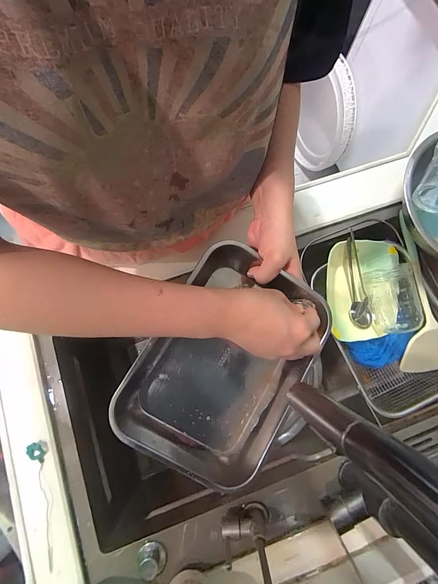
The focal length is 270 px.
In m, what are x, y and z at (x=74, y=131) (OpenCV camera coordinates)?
(-0.092, -0.102, 0.170)

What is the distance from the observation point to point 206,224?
353mm

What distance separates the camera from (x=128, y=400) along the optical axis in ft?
0.990

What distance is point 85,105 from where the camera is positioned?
165mm

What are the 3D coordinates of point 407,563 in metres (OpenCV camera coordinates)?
(0.264, 0.381, 0.372)

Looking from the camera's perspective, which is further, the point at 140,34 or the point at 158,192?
the point at 158,192

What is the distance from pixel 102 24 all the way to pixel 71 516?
59.0 centimetres

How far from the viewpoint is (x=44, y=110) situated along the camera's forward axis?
0.155 m

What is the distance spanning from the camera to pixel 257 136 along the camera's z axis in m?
0.268

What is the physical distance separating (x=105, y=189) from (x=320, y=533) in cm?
56.0

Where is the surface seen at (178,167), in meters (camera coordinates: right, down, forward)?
(-0.039, -0.121, 0.259)

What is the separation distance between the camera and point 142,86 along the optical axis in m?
0.190

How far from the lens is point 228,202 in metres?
0.345

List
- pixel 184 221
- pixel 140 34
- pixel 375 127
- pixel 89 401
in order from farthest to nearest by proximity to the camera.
pixel 375 127, pixel 89 401, pixel 184 221, pixel 140 34

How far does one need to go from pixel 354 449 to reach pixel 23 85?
0.932 ft

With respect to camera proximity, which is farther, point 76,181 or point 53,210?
point 53,210

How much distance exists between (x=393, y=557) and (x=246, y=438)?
30.1cm

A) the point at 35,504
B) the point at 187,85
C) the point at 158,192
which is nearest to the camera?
the point at 187,85

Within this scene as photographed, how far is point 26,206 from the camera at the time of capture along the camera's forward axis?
220 millimetres

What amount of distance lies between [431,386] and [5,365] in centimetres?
77.8

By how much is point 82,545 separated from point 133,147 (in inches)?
22.08

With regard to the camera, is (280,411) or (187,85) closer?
(187,85)

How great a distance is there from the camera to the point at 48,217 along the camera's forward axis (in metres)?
0.236
